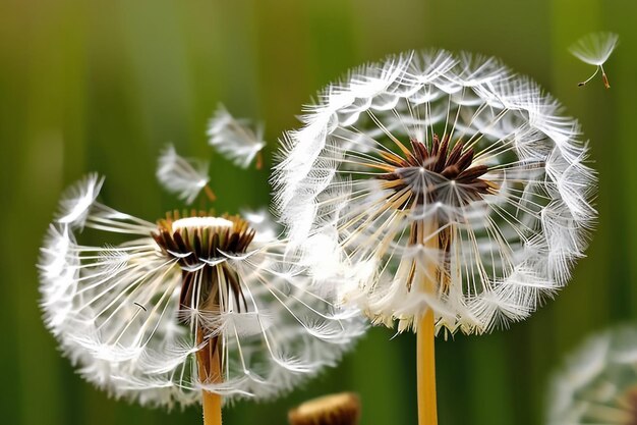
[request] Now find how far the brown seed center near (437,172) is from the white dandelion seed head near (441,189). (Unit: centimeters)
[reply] 0.3 cm
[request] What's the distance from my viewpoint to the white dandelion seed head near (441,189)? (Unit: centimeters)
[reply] 15.2 cm
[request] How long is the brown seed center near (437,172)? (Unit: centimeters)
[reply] 1.5 cm
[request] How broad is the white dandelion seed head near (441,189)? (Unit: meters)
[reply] 0.042 m
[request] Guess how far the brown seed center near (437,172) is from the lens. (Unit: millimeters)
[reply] 153 mm
